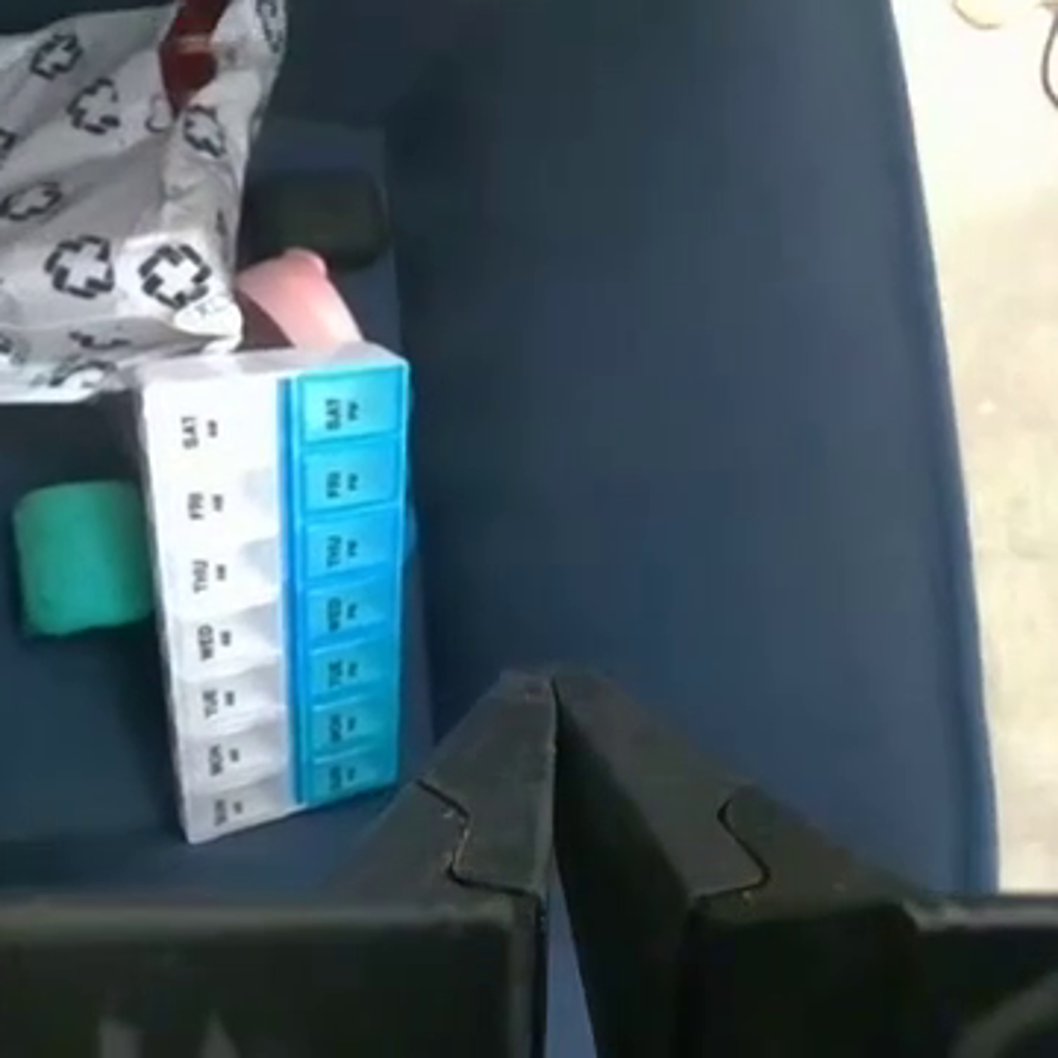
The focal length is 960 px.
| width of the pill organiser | 91mm. |
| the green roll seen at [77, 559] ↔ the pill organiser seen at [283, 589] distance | 77mm. |
